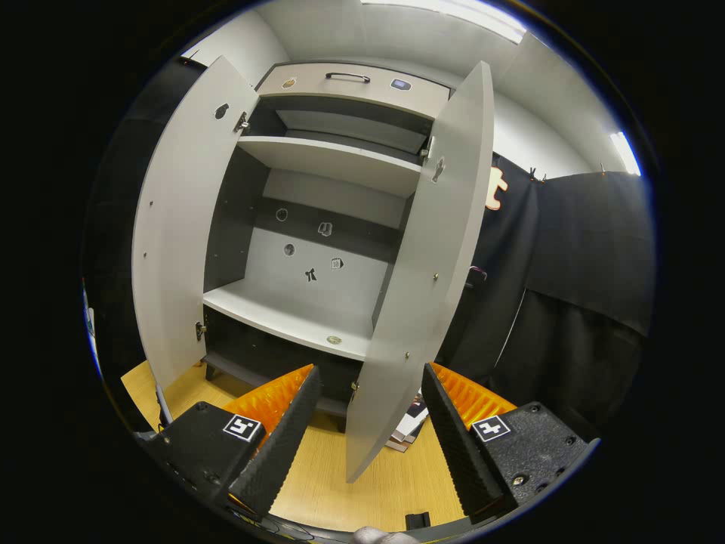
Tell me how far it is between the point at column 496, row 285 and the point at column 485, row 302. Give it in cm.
11.2

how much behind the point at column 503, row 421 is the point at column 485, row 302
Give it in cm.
96.5

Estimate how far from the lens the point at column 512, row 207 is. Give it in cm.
94.9

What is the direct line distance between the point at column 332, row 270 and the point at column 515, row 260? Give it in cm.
93.9

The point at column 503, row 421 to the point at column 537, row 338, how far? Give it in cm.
118.1

